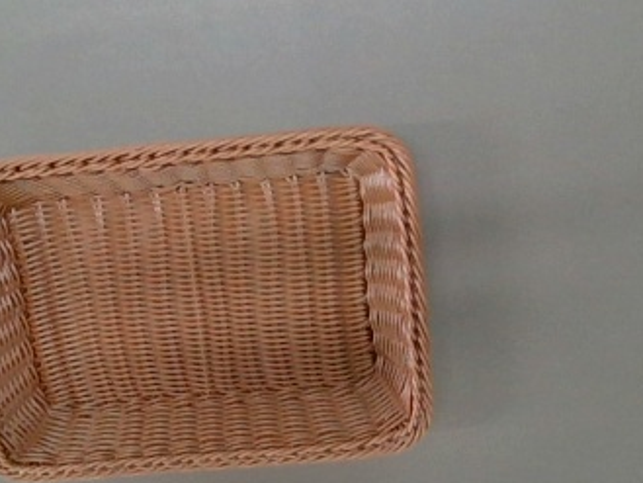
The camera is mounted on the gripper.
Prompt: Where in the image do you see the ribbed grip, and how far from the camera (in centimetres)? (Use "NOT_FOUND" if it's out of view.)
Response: NOT_FOUND

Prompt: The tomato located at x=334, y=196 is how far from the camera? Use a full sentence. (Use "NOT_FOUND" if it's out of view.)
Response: NOT_FOUND

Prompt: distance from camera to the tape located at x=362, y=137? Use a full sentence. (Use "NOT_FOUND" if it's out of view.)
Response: NOT_FOUND

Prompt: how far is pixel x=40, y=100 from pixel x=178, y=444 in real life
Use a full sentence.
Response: Measured in 3D, the distance from pixel x=178, y=444 to pixel x=40, y=100 is 27.9 centimetres.

